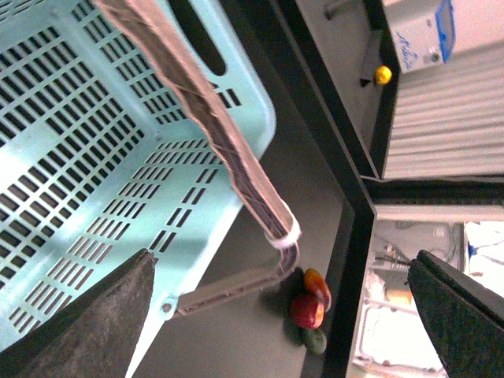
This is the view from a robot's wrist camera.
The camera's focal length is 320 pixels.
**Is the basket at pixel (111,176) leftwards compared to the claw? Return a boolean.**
true

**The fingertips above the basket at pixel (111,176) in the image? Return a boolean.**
false

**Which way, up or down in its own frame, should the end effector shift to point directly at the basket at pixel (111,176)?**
down

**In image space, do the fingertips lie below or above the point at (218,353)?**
above

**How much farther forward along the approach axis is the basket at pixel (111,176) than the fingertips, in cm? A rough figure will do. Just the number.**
30

